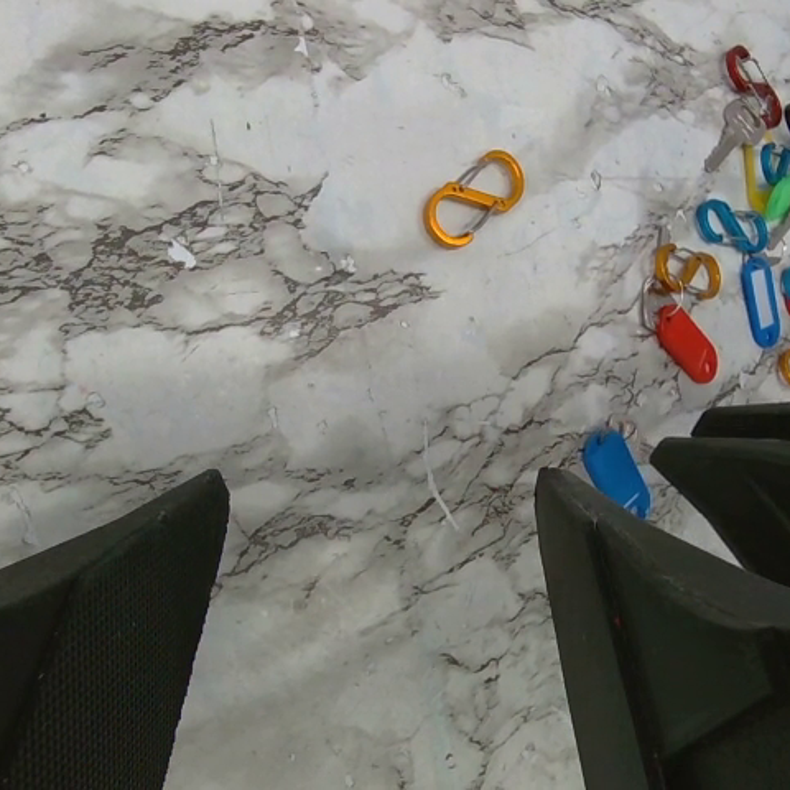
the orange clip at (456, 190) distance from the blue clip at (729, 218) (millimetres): 168
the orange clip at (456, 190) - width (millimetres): 19
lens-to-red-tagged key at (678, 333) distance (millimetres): 302
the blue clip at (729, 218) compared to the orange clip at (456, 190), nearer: orange clip
